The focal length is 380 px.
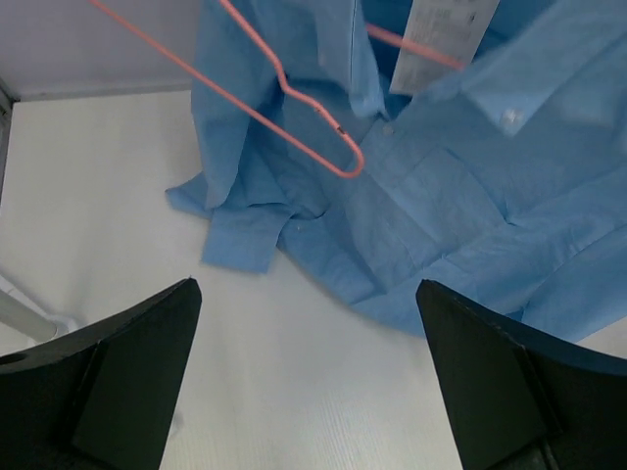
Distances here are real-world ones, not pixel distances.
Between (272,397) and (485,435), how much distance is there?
420 mm

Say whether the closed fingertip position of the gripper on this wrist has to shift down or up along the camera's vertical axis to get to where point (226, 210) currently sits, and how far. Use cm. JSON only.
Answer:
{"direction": "up", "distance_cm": 6.0}

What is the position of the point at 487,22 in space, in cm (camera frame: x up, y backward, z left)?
(16.3, -28.4, -13.0)

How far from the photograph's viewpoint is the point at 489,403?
91mm

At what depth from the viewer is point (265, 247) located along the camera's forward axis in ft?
1.72

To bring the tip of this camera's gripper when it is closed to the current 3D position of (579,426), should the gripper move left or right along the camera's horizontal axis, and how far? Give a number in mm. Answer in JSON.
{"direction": "right", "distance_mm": 45}

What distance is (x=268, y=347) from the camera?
50.0 cm

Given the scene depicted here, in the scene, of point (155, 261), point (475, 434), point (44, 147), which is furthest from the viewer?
point (44, 147)

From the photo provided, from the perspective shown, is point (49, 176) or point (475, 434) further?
point (49, 176)

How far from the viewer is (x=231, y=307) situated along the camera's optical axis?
0.52 m

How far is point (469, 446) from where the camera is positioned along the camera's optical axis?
0.337 ft

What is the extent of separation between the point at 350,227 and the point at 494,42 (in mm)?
258

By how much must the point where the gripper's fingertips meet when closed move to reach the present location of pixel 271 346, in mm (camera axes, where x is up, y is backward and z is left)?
(-122, -352, 55)

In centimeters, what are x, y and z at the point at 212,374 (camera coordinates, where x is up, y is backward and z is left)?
(-17.1, -47.7, 12.9)

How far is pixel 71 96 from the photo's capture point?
2.111 feet

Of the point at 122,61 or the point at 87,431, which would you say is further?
the point at 122,61

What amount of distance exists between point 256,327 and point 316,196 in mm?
195

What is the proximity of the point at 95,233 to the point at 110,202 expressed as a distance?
0.05 metres

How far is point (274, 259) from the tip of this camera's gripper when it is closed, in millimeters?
410

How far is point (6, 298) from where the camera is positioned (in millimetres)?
351

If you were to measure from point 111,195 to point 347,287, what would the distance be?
37.7cm

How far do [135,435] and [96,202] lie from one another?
554 millimetres

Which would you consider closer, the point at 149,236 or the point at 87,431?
the point at 87,431

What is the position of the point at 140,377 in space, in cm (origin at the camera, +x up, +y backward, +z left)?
(-3.6, -9.7, 4.5)

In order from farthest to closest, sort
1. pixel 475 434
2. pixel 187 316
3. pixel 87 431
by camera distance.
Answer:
1. pixel 187 316
2. pixel 475 434
3. pixel 87 431

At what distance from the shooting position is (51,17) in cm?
55.1

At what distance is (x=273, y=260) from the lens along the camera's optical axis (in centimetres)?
55.4
